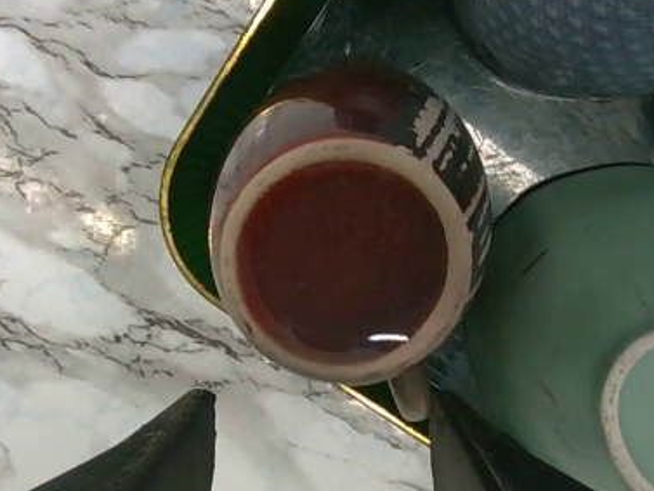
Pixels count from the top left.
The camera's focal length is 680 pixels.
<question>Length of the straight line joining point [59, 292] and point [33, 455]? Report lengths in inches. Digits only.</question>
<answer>2.4</answer>
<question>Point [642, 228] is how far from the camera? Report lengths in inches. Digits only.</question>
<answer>6.2</answer>
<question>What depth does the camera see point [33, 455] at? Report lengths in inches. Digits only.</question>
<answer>8.8</answer>
